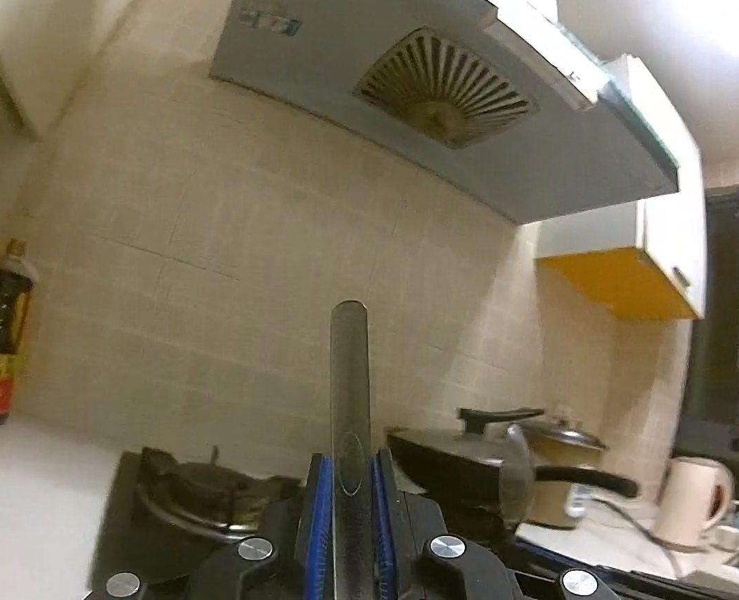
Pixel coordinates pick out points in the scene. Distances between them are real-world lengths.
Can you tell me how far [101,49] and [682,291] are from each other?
1.57m

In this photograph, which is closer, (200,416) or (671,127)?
(200,416)

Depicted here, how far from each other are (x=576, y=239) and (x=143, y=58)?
1.14 m

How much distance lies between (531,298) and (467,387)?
13.29 inches

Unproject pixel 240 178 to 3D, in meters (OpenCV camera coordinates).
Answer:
(-0.254, -0.249, 0.810)

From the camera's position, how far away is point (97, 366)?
2.156ft

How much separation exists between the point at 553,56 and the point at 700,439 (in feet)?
4.86

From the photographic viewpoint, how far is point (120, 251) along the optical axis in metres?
0.69

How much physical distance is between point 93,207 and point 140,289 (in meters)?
0.19

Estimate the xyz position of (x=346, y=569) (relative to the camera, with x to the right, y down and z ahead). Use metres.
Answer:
(-0.006, 0.077, 0.106)

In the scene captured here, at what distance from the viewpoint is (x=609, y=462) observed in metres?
1.23

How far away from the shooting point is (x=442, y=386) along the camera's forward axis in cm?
99.8

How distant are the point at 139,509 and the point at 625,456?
141.7 cm

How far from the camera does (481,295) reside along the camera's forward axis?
107.2 cm

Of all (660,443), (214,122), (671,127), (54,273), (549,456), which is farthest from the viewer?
(660,443)

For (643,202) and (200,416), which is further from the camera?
(643,202)

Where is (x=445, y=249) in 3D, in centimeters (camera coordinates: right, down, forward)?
(18.3, -12.5, 102.8)

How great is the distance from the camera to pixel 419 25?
1.938 feet

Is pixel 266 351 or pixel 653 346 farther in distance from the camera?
pixel 653 346

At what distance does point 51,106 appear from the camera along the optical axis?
22.83 inches

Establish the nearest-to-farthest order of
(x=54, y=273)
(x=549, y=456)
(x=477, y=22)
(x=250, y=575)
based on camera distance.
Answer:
1. (x=250, y=575)
2. (x=477, y=22)
3. (x=54, y=273)
4. (x=549, y=456)

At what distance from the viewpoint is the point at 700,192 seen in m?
1.16

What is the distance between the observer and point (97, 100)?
672 millimetres
